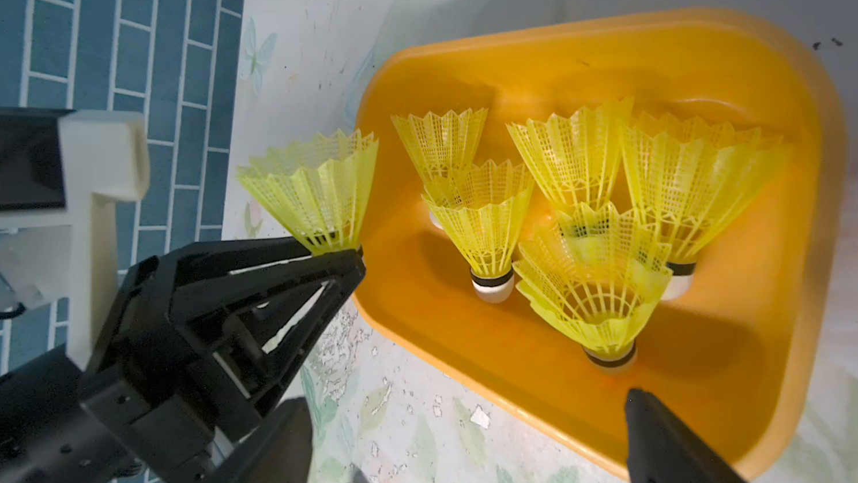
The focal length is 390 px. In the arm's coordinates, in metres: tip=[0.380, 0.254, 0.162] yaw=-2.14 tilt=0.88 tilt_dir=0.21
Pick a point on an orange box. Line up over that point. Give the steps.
Orange box: pixel (726, 345)
Where the gripper would land: (606, 336)
Error right in the image ≈ 0.038 m
Error up in the image ≈ -0.007 m
Image right, in the arm's axes = (cos(yaw), sin(yaw)) = (cos(-2.14), sin(-2.14)) = (-0.539, -0.842)
Image up, in the arm's axes = (-sin(yaw), cos(yaw)) = (0.842, -0.539)
Move = error right × image right + error up × image up = 0.038 × (-0.539, -0.842) + (-0.007) × (0.842, -0.539) = (-0.026, -0.028) m
Goal = tip + move = (0.380, 0.254) + (-0.026, -0.028) = (0.354, 0.226) m
Length of the move = √((-0.026)² + (-0.028)²) = 0.038 m
Already lined up (within 0.02 m)? 0.038 ≥ 0.02, so no
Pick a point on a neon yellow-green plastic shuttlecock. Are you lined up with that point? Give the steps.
Neon yellow-green plastic shuttlecock: pixel (568, 149)
Where the gripper would land: (606, 336)
Error right in the image ≈ -0.015 m
Error up in the image ≈ 0.079 m
Image right, in the arm's axes = (cos(yaw), sin(yaw)) = (cos(-2.14), sin(-2.14)) = (-0.539, -0.842)
Image up, in the arm's axes = (-sin(yaw), cos(yaw)) = (0.842, -0.539)
Move = error right × image right + error up × image up = -0.015 × (-0.539, -0.842) + 0.079 × (0.842, -0.539) = (0.075, -0.030) m
Goal = tip + move = (0.380, 0.254) + (0.075, -0.030) = (0.455, 0.224) m
Length of the move = √(0.075² + (-0.030)²) = 0.081 m
Lined up (within 0.02 m)? 0.081 ≥ 0.02, so no
